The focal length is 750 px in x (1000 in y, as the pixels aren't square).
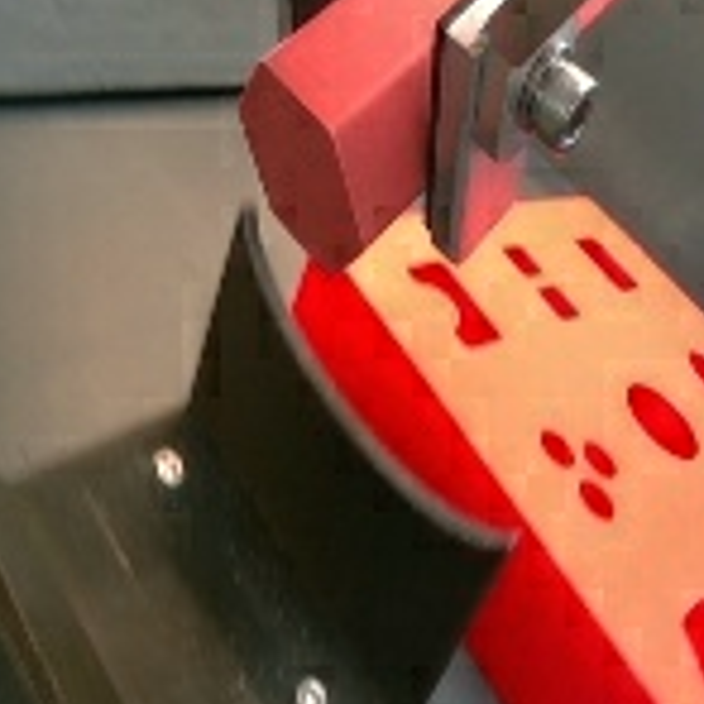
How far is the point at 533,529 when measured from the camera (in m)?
0.251

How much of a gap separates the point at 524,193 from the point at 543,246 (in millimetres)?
180

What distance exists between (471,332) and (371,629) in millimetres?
123

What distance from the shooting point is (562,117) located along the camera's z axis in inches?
4.45

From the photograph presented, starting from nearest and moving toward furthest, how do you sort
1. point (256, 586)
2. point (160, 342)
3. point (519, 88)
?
point (519, 88) < point (256, 586) < point (160, 342)

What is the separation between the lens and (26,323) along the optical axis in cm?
28.5

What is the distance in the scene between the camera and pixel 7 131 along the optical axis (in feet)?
1.149

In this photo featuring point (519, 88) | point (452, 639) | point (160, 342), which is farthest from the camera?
point (160, 342)

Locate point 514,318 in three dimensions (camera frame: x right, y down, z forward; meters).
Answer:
(0.072, -0.012, 0.332)

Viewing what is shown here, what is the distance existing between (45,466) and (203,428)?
0.058m

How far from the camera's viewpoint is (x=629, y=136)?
1.893 feet

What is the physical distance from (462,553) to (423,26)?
0.123m

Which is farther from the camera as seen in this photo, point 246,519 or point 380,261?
point 380,261

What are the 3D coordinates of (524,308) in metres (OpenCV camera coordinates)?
(0.079, -0.015, 0.341)

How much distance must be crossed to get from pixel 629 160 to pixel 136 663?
0.490 m

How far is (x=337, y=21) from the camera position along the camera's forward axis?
0.412 ft

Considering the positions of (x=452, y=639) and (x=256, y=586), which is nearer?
(x=452, y=639)

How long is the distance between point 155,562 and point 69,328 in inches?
3.61

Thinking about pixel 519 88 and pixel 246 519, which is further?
pixel 246 519

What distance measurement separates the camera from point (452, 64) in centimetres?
11.7

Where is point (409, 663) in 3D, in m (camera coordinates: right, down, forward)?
(0.018, 0.071, 0.233)

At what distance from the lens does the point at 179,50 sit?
16.92 inches

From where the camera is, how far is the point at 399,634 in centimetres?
23.4
